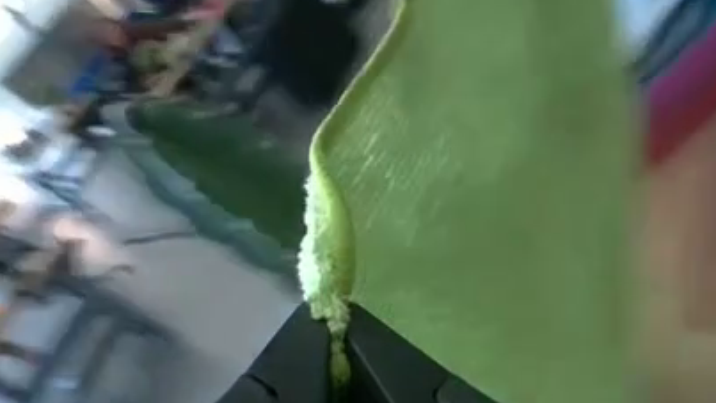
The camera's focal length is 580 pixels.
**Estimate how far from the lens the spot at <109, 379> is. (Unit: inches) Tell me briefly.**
The spot at <109, 379> has a depth from the camera of 119.4 inches.

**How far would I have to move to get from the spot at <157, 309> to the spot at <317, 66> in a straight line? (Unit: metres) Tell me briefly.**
A string stretched from the spot at <157, 309> to the spot at <317, 66> would measure 1.773 metres.

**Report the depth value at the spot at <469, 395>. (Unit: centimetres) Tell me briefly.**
In this image, the depth of the spot at <469, 395> is roughly 7.0 centimetres.

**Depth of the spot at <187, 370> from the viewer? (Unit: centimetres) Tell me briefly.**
The spot at <187, 370> appears at a camera distance of 295.2 centimetres.

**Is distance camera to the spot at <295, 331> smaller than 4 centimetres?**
no

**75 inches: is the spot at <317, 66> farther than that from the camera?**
yes

